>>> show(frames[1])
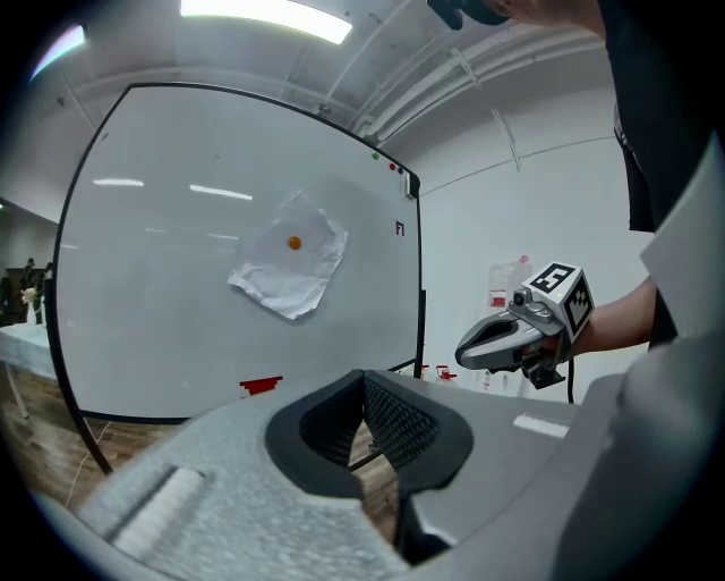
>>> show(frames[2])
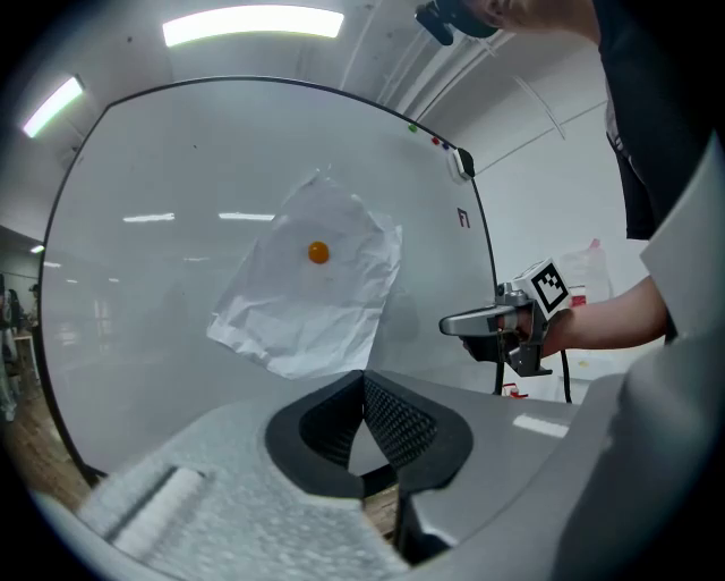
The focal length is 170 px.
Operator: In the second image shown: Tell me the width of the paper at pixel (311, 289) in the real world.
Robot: 21.3 cm
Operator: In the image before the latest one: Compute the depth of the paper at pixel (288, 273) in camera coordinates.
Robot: 39.7 cm
